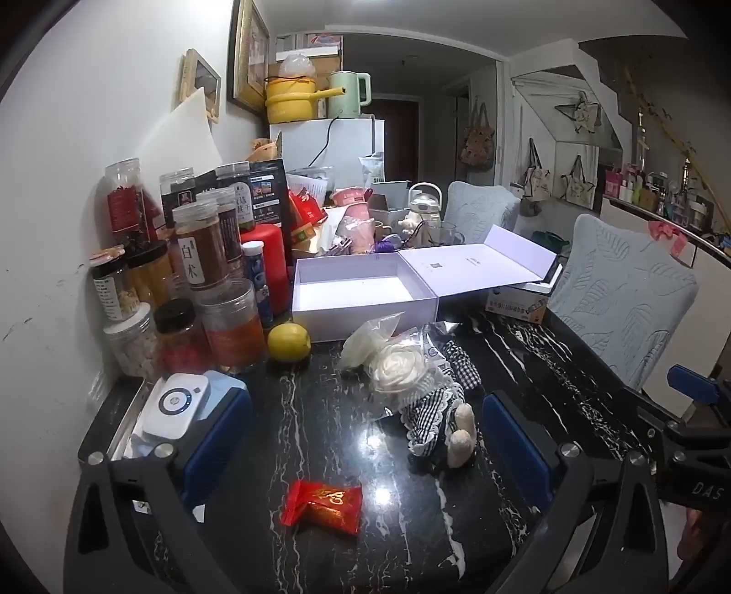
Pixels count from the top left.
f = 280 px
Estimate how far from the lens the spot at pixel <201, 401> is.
254 mm
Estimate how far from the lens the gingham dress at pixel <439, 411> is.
245 mm
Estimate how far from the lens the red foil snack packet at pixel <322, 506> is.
179 mm
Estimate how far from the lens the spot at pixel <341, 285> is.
584 mm
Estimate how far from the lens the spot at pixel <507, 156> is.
1743 mm
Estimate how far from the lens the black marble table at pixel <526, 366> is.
362 mm
